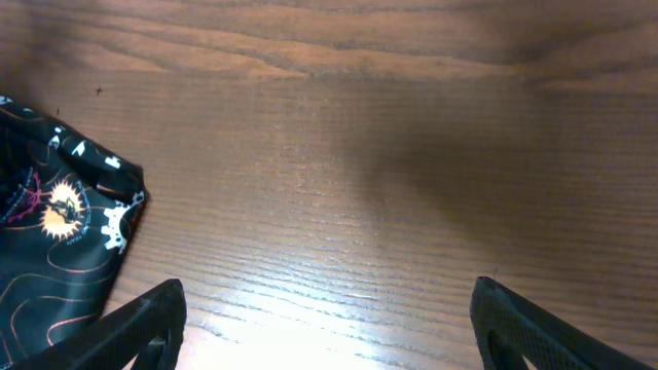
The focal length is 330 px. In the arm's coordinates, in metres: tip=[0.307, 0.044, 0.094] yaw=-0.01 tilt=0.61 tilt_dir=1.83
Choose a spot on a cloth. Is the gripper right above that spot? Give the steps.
Cloth: pixel (74, 195)
Going straight down, the gripper lands at: (359, 270)
Error right in the picture ≈ -0.190 m
Error up in the picture ≈ 0.045 m
Picture right, in the arm's axes = (cos(yaw), sin(yaw)) = (cos(-0.01), sin(-0.01)) = (1.000, -0.010)
Picture up, in the arm's axes = (-sin(yaw), cos(yaw)) = (0.010, 1.000)
Move = error right × picture right + error up × picture up = -0.190 × (1.000, -0.010) + 0.045 × (0.010, 1.000) = (-0.190, 0.047) m
Goal = tip + move = (0.307, 0.044) + (-0.190, 0.047) = (0.117, 0.091) m
Distance to move = √((-0.190)² + 0.047²) = 0.196 m
Lined up (within 0.02 m)? 0.196 ≥ 0.02, so no
